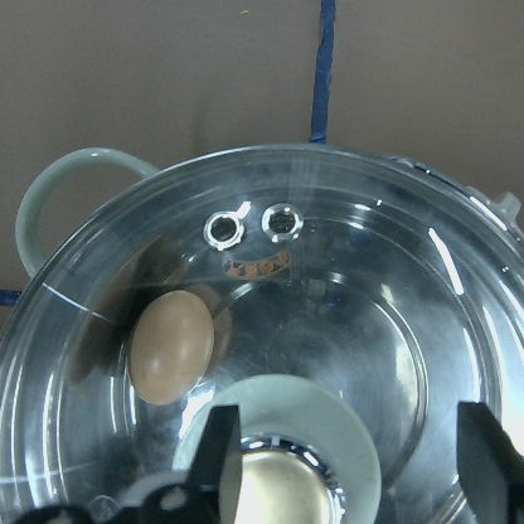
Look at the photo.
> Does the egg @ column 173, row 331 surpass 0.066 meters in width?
no
